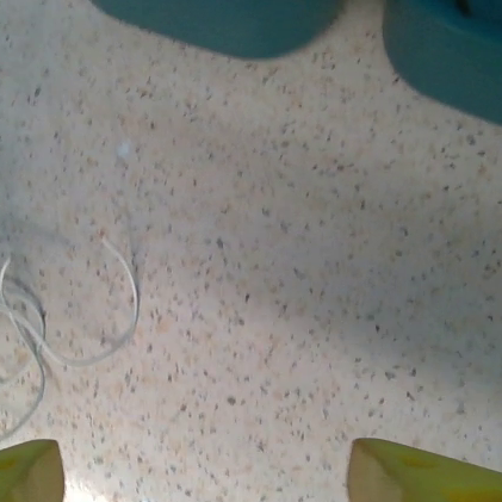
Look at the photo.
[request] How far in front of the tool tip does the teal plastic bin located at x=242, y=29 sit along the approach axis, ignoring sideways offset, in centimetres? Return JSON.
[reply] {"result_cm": 16.3}
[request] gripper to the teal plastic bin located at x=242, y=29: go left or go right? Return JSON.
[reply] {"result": "right"}
